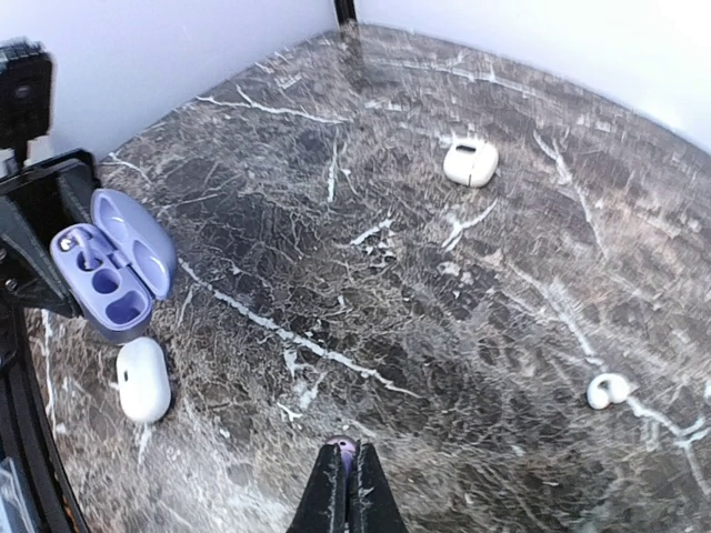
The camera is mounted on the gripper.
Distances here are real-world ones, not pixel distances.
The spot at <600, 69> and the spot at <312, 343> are 0.517 metres apart.
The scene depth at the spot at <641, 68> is 0.345 metres.
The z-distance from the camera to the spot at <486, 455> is 0.192 metres.
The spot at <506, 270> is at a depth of 0.264 metres.
